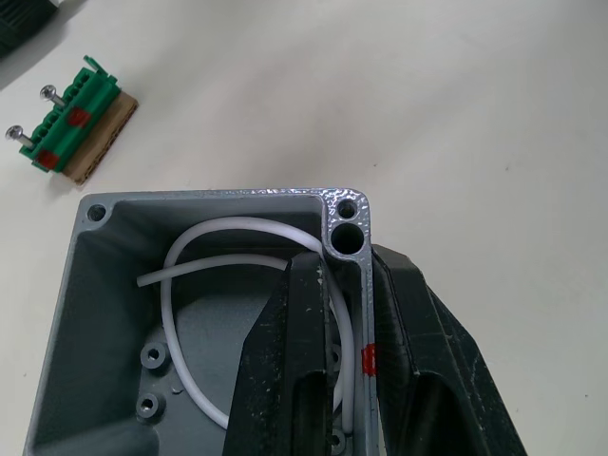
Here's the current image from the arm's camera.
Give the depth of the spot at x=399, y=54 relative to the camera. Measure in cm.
14.5 cm.

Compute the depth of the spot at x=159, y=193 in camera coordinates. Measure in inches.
3.7 in.

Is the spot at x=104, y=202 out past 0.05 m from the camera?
Yes.

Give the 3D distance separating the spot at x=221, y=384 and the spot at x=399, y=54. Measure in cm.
13.4 cm.

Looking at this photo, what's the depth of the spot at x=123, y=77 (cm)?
17.0 cm.

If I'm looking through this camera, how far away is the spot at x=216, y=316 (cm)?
11.8 cm.

